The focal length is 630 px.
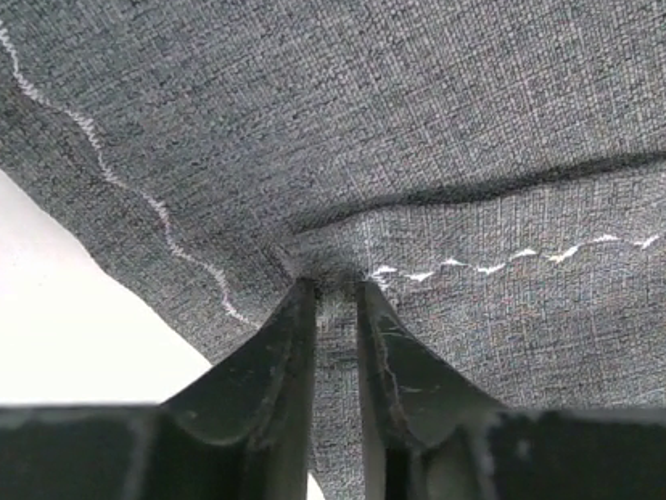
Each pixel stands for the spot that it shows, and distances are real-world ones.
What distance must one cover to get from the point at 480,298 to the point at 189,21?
9.3 cm

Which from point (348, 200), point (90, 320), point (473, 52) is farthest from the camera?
point (90, 320)

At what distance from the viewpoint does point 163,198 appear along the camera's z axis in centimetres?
13.4

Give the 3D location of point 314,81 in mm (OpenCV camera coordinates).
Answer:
(-4, -33, 119)

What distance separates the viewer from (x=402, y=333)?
0.109 meters

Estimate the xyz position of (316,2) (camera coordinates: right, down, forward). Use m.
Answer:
(-0.003, -0.044, 0.109)

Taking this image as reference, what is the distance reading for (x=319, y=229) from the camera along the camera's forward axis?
14.2cm

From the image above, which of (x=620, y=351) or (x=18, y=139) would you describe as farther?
(x=620, y=351)

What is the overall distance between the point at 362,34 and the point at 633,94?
2.25 inches

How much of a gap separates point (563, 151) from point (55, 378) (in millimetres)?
142

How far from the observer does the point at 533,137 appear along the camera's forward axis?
0.129m

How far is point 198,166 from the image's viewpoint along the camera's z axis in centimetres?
13.0

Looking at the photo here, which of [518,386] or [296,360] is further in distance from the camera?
[518,386]

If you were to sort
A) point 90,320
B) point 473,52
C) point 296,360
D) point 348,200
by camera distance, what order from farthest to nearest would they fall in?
point 90,320 > point 348,200 > point 473,52 > point 296,360

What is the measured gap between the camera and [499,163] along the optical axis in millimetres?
133

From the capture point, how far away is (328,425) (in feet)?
0.328

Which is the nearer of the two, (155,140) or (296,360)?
(296,360)

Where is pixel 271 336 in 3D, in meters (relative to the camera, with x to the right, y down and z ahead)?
(-0.010, 0.015, 0.107)

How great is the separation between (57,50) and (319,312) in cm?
6.8

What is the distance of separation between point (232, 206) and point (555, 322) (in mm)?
88

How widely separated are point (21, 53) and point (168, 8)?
2.9cm

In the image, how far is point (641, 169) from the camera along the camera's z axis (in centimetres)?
13.4

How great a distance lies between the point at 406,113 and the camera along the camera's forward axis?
125mm
